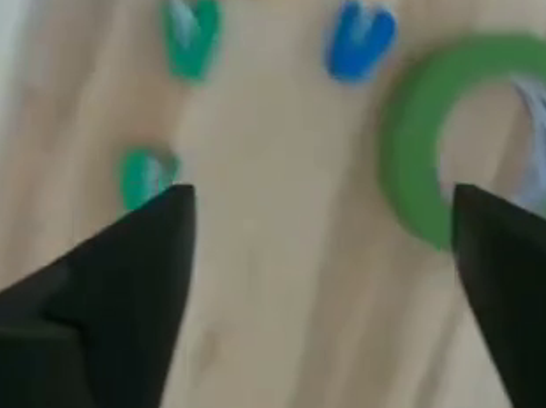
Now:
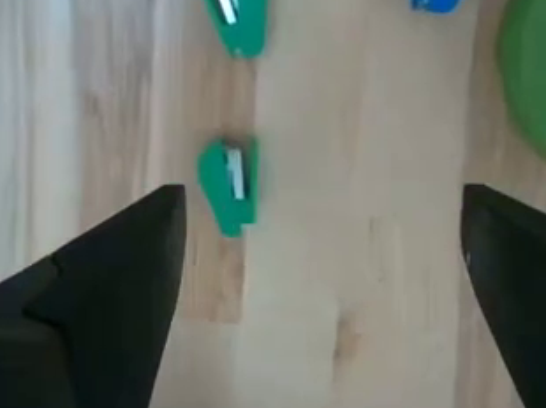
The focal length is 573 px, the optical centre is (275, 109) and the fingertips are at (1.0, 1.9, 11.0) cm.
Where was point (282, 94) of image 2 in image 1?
[208, 120]
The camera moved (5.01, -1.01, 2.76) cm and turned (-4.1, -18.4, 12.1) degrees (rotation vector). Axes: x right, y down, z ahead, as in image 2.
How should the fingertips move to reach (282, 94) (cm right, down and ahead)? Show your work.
In image 1: (208, 120)
Lens distortion: small
Corrected for the turn = (208, 120) rotated by (4.1, 18.4, -12.1) degrees = (392, 73)
Parallax in x = 392 − 282 = 110 px
Pixels from centre = 392 − 275 = 117 px
Depth = (focal length × move right − pixels from centre × move ahead) ÷ parallax = (573 × 5.01 − 117 × 2.76) ÷ 110 = (2870.73 − 322.92) ÷ 110 = 2547.81 ÷ 110 = 23.2 cm
Right of the camera = (x − centre x) × depth ÷ focal length = (282 − 275) × 23.2 ÷ 573 = 0.3 cm
Down from the camera = (y − centre y) × depth ÷ focal length = (94 − 109) × 23.2 ÷ 573 = -0.6 cm
Offset = (right, down, depth) − fingertips = (0.3, -0.6, 23.2) − (1.0, 1.9, 11.0) = (-0.7, -2.5, 12.2) cm
Is that point where the fingertips would close? no
